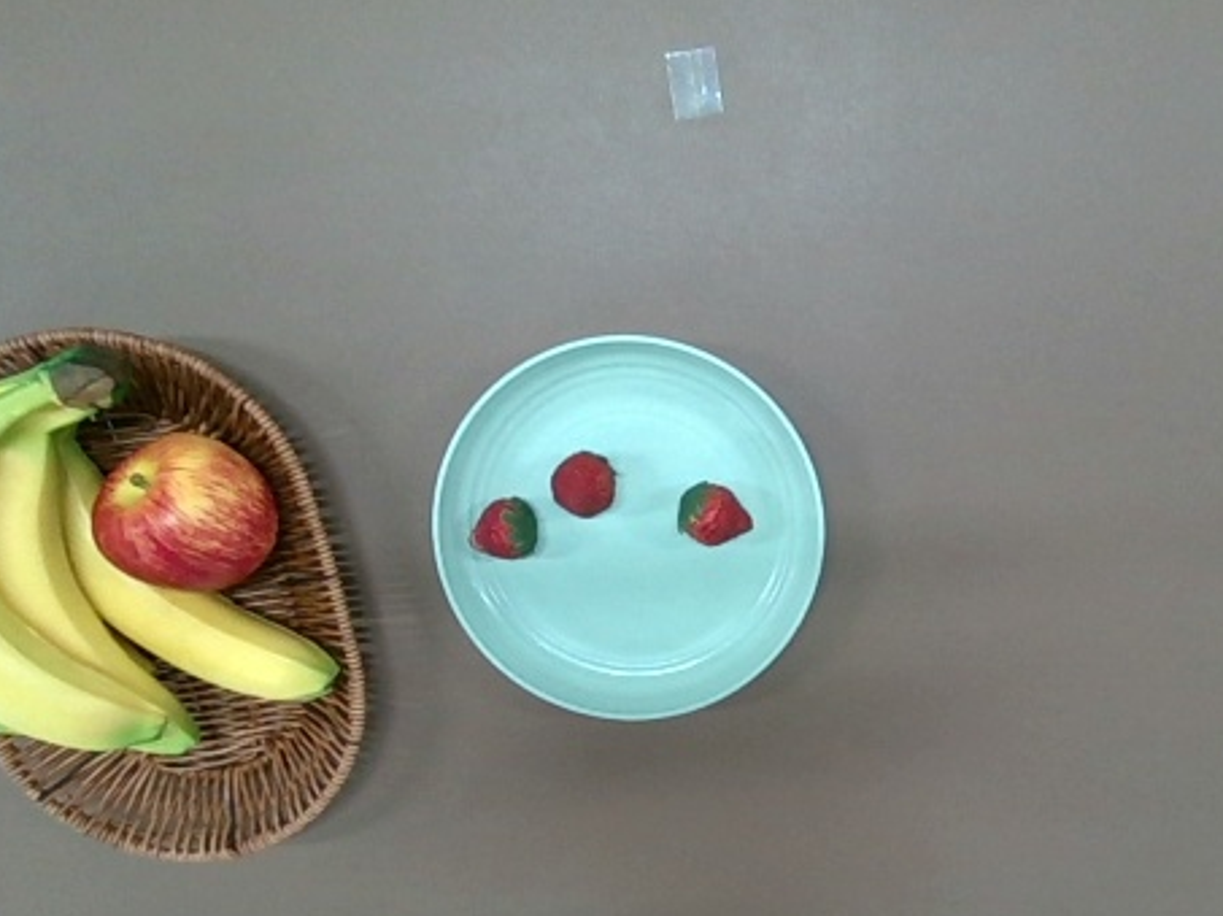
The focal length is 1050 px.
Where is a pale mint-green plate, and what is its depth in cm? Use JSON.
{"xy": [627, 622], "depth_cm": 56.2}
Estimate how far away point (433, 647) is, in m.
0.568
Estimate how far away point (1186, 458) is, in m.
0.550
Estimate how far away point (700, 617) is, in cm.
56.1
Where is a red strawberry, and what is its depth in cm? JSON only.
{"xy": [714, 514], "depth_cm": 51.6}
